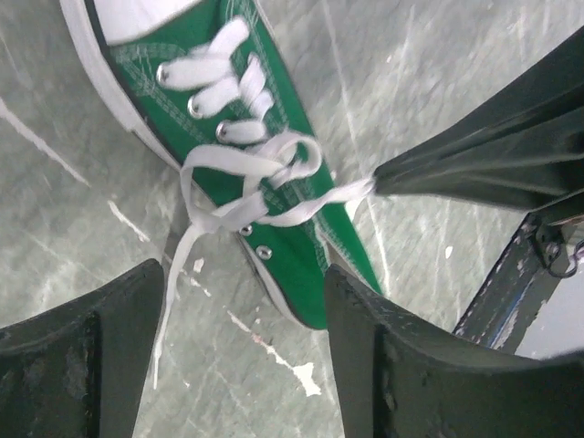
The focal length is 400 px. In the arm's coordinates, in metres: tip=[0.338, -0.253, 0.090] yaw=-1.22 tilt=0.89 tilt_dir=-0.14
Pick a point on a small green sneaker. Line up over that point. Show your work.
Small green sneaker: at (181, 58)
Spot straight below the gripper: (172, 233)
Error right in the picture ≈ -0.010 m (as if seen from straight overhead; perspective puts the point's pixel right of the landing spot)
Error up in the picture ≈ 0.083 m
Picture right, in the arm's axes = (cos(yaw), sin(yaw)) = (cos(-1.22), sin(-1.22)) = (0.344, -0.939)
Picture up, in the arm's axes = (-sin(yaw), cos(yaw)) = (0.939, 0.344)
Move = error right × picture right + error up × picture up = -0.010 × (0.344, -0.939) + 0.083 × (0.939, 0.344) = (0.074, 0.038) m
New position = tip + move = (0.338, -0.253) + (0.074, 0.038) = (0.412, -0.215) m
Distance to move = √(0.074² + 0.038²) = 0.083 m
Lined up to begin with (within 0.02 m)? 0.083 ≥ 0.02, so no
